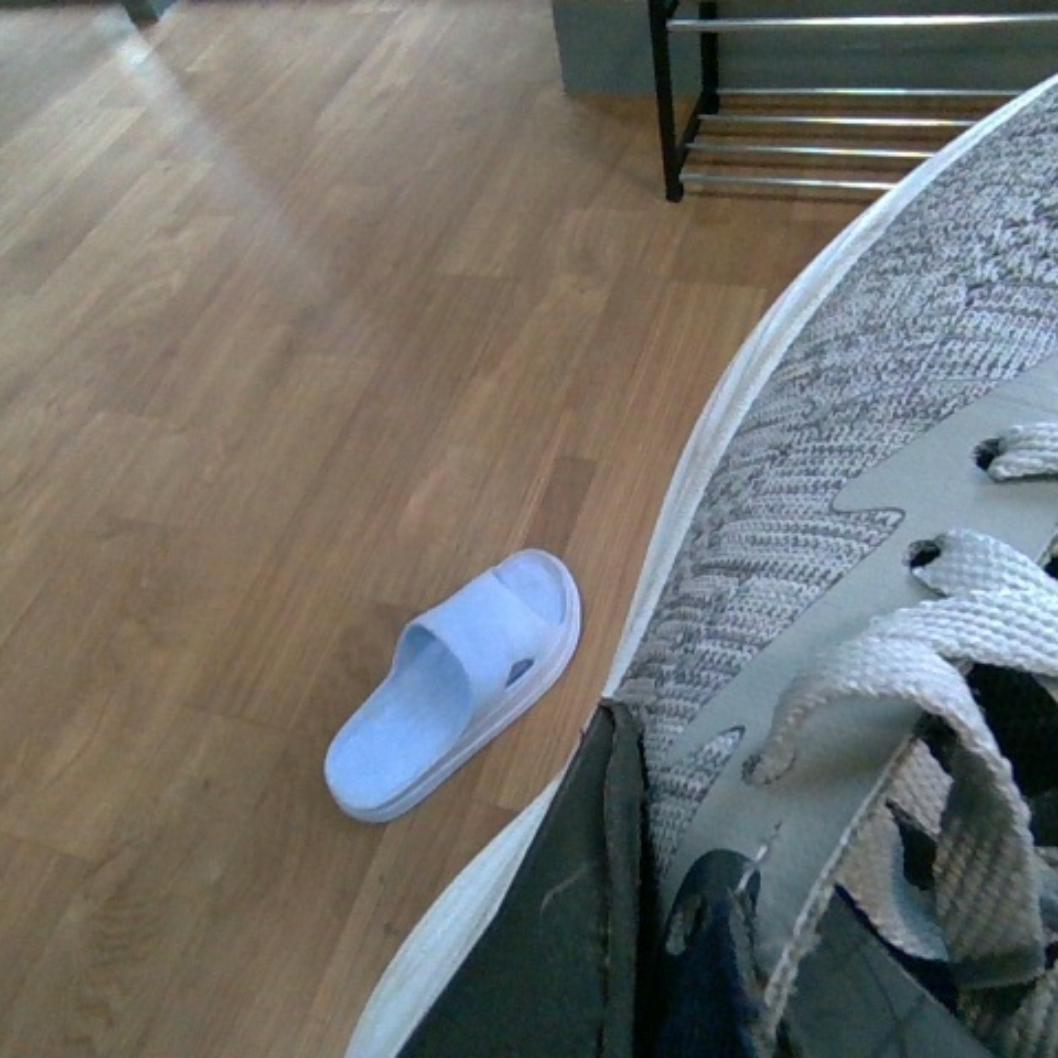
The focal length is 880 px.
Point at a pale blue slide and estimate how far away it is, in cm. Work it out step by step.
Location: (452, 684)
Opposite edges: (328, 787), (571, 577)
Apparent size = √((571 − 328)² + (787 − 577)²) = 321 px
True size ≈ 22.6 cm
Depth = focal length × true size ÷ apparent size = 880 × 22.6 ÷ 321 = 62.0 cm
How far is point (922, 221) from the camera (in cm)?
12.5
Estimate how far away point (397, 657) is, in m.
0.65
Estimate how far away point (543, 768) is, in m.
0.59
